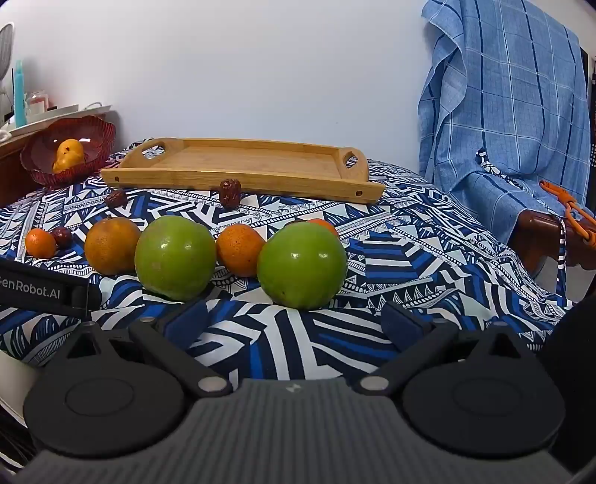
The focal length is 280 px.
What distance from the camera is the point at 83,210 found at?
0.908ft

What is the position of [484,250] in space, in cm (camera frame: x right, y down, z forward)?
(23.7, 1.5, 29.0)

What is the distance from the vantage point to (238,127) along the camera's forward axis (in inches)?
28.58

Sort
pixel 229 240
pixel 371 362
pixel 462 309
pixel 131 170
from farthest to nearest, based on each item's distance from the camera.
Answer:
pixel 131 170 > pixel 229 240 > pixel 462 309 > pixel 371 362

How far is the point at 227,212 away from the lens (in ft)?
0.934

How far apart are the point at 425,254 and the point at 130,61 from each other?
91.5 cm

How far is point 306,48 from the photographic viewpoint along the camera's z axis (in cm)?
61.6

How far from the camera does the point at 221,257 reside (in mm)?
194

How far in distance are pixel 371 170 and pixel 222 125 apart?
445 mm

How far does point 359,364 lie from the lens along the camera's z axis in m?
0.120

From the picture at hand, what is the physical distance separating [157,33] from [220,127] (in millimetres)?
378

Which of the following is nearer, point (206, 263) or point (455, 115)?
point (206, 263)

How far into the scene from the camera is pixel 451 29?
1.459 ft

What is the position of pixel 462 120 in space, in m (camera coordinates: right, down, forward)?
(0.424, -0.300, 0.568)

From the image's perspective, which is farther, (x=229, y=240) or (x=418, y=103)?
(x=418, y=103)

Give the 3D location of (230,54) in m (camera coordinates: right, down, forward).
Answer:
(-0.177, -0.501, 0.624)

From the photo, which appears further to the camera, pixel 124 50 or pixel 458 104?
pixel 124 50

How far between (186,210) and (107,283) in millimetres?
131

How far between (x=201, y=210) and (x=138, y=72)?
0.694 m

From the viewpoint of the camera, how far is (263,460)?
36mm

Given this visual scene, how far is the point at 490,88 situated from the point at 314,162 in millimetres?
566

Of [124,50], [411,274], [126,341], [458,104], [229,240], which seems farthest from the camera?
[124,50]

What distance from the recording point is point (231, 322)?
145 mm
